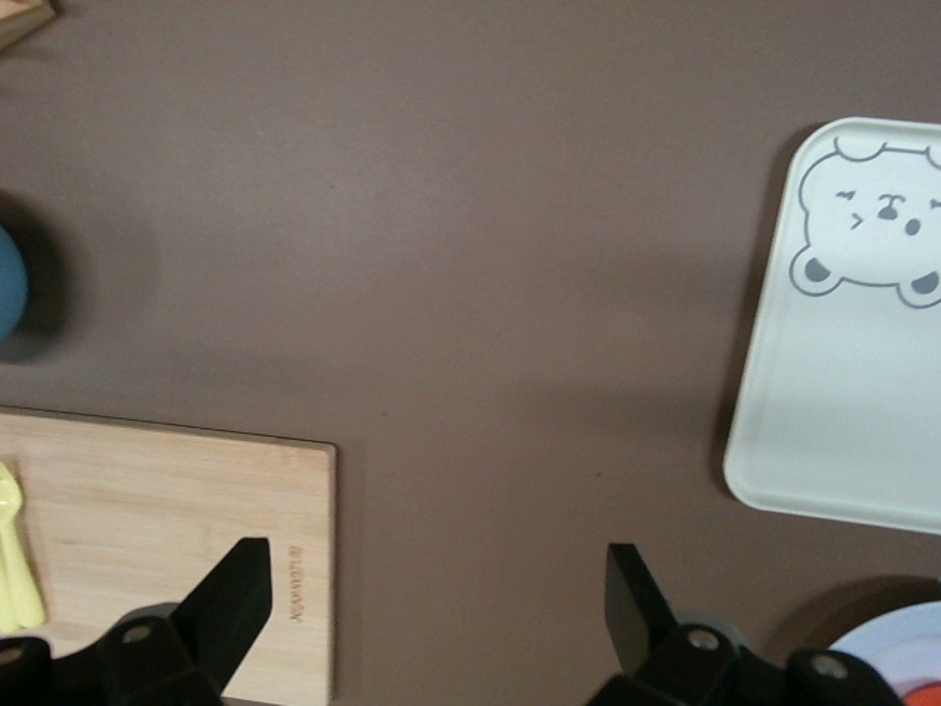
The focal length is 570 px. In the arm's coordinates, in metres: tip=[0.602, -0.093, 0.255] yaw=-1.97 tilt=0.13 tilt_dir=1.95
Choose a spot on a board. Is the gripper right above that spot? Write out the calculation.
Board: pixel (136, 508)
Where the gripper would land: (494, 380)
Error right in the image ≈ -0.289 m
Error up in the image ≈ -0.105 m
Image right, in the arm's axes = (cos(yaw), sin(yaw)) = (cos(-1.97), sin(-1.97)) = (-0.389, -0.921)
Image up, in the arm's axes = (-sin(yaw), cos(yaw)) = (0.921, -0.389)
Move = error right × image right + error up × image up = -0.289 × (-0.389, -0.921) + (-0.105) × (0.921, -0.389) = (0.016, 0.307) m
Goal = tip + move = (0.602, -0.093) + (0.016, 0.307) = (0.618, 0.214) m
Distance to move = √(0.016² + 0.307²) = 0.307 m
Lined up (within 0.02 m)? 0.307 ≥ 0.02, so no
